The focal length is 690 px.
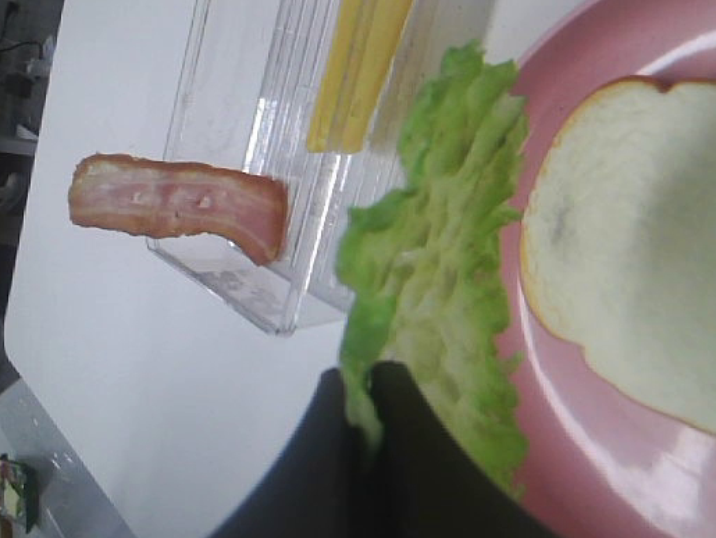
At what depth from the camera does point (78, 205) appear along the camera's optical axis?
0.363 metres

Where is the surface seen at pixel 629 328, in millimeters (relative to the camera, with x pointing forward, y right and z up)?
(218, 84, -18)

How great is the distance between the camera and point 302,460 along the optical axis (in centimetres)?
8.8

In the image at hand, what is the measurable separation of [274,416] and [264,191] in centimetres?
12.5

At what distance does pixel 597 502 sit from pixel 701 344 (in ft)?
0.244

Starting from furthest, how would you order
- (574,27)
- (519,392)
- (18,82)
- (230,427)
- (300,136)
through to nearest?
(18,82), (230,427), (300,136), (519,392), (574,27)

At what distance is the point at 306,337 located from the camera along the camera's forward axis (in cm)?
37.1

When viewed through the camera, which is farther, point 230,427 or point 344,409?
point 230,427

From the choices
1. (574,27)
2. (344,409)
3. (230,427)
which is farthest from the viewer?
(230,427)

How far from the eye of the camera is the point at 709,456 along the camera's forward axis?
22.8 centimetres

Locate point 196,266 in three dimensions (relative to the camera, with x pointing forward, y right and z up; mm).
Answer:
(376, -87, 2)

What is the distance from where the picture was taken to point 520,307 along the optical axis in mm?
267

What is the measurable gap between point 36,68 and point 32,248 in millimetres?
1996

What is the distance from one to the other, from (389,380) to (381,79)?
0.239 metres

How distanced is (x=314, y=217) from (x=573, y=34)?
16.1cm

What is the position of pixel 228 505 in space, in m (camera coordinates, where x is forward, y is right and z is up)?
(0.414, -0.075, -0.137)

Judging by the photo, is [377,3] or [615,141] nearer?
[615,141]

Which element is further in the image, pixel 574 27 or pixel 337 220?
pixel 337 220

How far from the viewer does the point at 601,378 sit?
9.94 inches

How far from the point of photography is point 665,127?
0.220 metres

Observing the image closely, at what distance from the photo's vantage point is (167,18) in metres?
0.483

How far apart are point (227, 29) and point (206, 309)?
0.170m

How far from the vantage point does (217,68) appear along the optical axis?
15.91 inches
